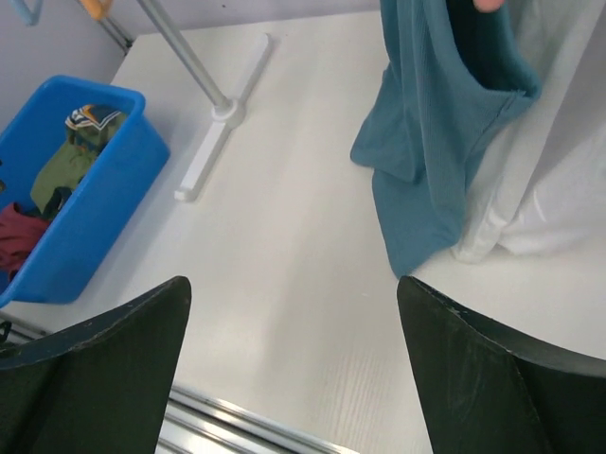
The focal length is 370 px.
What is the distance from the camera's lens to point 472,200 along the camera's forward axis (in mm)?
383

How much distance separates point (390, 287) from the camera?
46.7 cm

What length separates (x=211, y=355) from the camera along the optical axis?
1.674ft

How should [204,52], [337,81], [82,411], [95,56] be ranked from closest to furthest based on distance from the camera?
[82,411] → [337,81] → [204,52] → [95,56]

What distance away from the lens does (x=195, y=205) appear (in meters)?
0.630

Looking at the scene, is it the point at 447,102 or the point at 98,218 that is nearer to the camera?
the point at 447,102

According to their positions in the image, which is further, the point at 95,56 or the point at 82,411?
the point at 95,56

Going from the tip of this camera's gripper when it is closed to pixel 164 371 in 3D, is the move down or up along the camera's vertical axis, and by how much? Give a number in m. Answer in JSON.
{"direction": "down", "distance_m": 0.025}

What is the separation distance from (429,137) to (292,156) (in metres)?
0.312

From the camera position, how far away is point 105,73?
939mm

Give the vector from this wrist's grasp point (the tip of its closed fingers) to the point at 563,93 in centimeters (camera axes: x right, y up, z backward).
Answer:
(17.6, 11.0, -9.2)

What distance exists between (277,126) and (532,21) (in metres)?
0.450

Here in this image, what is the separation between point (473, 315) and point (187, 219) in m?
0.576

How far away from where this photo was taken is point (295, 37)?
724mm

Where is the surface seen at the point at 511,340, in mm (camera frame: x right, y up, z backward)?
(47, -25, -83)

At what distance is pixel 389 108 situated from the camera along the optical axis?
0.511m

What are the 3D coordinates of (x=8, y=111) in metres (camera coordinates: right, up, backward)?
(-0.612, 0.247, -0.761)

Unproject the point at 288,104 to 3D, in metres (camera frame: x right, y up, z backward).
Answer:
(-0.026, 0.223, -0.656)

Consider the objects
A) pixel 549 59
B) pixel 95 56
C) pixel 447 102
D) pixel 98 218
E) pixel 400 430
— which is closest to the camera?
pixel 549 59

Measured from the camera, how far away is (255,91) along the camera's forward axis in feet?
2.291

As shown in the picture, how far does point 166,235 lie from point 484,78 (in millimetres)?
521

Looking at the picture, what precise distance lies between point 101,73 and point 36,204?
0.416m

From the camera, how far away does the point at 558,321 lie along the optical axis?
1.291ft

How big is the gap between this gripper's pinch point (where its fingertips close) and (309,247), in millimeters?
379

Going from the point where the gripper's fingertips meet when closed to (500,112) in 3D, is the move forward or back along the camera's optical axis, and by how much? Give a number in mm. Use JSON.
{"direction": "forward", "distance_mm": 116}

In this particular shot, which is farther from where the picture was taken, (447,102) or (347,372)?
(347,372)

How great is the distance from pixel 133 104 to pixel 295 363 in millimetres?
503
